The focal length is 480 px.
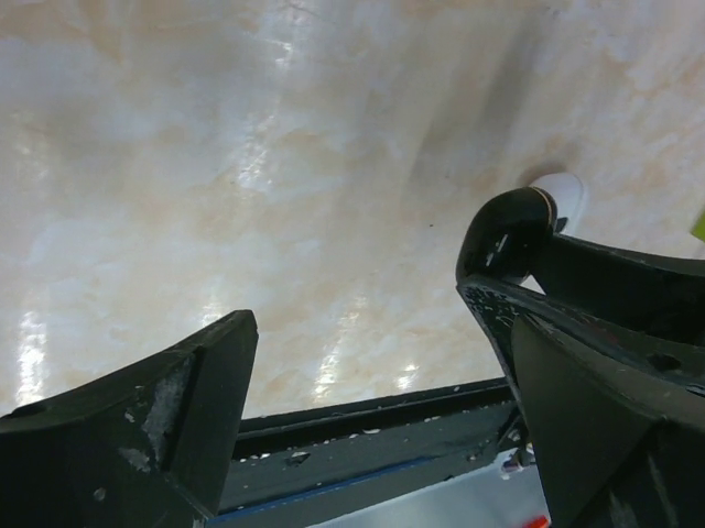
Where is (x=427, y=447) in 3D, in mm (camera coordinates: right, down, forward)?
(71, 172, 442)

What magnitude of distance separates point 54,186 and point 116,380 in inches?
4.21

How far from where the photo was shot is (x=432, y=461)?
17.96 inches

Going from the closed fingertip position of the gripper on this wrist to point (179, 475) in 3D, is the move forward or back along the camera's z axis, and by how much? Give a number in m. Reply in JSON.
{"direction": "back", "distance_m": 0.052}

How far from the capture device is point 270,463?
1.102 feet

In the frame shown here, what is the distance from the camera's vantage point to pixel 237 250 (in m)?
0.217

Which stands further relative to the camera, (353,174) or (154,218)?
(353,174)

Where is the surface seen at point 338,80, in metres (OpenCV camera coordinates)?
(-0.005, -0.073, 0.190)

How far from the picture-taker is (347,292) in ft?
0.878

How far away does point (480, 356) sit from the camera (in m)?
0.387

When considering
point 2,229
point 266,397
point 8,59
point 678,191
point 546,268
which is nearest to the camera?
point 8,59

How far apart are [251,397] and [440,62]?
0.210 m

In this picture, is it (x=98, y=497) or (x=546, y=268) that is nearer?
(x=98, y=497)

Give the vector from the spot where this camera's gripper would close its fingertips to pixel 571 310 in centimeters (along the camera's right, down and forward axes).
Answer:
(7.2, -0.2, 2.2)

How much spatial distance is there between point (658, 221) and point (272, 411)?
34.7 centimetres

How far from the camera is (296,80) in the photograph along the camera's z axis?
183 millimetres

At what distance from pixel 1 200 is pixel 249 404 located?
0.564 feet

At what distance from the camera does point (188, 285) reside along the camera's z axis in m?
0.218

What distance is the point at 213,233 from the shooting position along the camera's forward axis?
0.680 feet

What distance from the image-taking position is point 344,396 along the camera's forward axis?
33.0 cm

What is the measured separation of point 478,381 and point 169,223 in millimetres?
310

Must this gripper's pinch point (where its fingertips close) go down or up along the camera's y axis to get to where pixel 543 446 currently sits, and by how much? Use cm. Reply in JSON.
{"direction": "down", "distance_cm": 2.7}

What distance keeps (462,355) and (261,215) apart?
223 mm

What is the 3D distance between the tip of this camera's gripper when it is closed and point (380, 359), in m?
0.179

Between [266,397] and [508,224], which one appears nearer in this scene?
[508,224]

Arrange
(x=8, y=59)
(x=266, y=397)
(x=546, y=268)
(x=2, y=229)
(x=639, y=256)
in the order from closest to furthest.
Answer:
(x=8, y=59)
(x=2, y=229)
(x=639, y=256)
(x=546, y=268)
(x=266, y=397)

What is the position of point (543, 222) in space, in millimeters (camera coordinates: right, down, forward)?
(79, -17, 192)
